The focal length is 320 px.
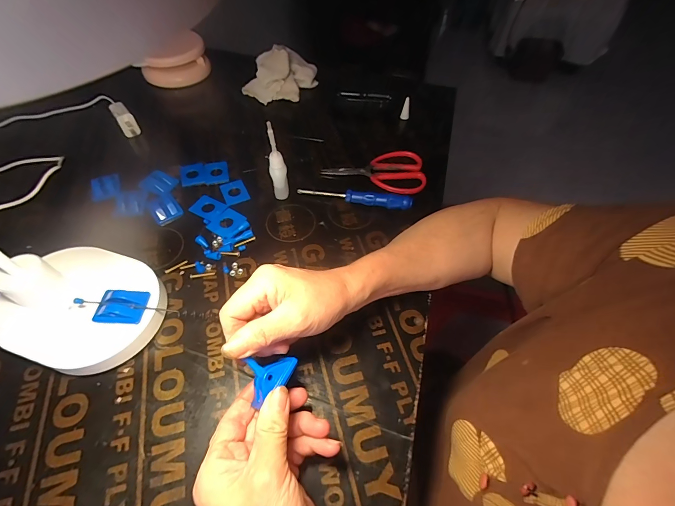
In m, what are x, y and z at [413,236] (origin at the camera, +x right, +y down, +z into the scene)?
(0.080, -0.017, 0.344)

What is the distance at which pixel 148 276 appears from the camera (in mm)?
339

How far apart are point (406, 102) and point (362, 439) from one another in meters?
0.483

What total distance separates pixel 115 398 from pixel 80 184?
309 mm

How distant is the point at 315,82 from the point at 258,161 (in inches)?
9.01

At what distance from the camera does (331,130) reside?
518mm

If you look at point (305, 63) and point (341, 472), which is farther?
point (305, 63)

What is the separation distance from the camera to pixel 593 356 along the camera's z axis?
22.1 cm

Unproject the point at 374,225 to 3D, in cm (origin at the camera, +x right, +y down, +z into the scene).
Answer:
(4.8, -3.5, 41.9)

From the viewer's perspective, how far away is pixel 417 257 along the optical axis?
1.060 feet

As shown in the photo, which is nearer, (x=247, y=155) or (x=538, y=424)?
(x=538, y=424)

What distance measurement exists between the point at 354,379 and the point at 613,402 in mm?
191

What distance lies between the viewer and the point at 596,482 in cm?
18.1

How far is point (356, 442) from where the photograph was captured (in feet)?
0.922

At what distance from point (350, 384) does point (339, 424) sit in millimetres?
35

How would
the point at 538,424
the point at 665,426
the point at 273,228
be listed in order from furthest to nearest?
the point at 273,228 > the point at 538,424 > the point at 665,426

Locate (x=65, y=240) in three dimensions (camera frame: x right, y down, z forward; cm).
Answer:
(-32.8, -1.5, 39.1)

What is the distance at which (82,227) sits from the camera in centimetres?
40.2

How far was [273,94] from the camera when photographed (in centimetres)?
57.1

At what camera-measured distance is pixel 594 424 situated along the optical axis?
0.650 ft

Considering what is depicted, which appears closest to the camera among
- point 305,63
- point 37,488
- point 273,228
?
point 37,488

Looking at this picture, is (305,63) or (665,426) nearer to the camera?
(665,426)

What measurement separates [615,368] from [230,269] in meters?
0.348
